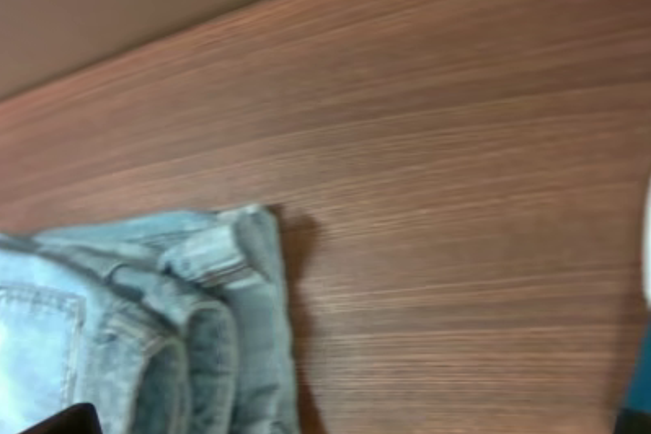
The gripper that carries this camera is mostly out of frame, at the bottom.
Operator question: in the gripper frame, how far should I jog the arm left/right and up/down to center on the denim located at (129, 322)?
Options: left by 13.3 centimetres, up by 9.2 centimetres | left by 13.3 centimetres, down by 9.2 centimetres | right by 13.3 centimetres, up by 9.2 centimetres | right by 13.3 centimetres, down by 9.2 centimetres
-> left by 13.3 centimetres, down by 9.2 centimetres
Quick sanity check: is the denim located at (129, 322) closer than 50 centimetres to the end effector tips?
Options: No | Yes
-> Yes
